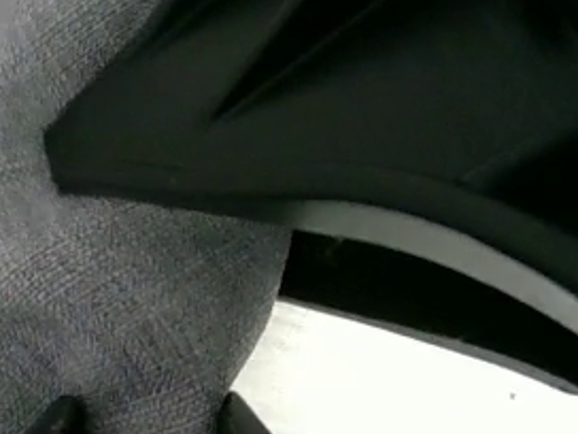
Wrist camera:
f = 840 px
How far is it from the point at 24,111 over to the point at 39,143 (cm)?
About 0.6 centimetres.
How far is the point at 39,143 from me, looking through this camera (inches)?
Roughly 5.4 inches from the viewpoint.
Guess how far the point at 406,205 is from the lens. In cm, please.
About 9.1 centimetres.
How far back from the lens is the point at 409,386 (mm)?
Close to 215 millimetres.
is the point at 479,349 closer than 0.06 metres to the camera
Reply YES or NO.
NO
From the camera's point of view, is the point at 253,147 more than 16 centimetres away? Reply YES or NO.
NO
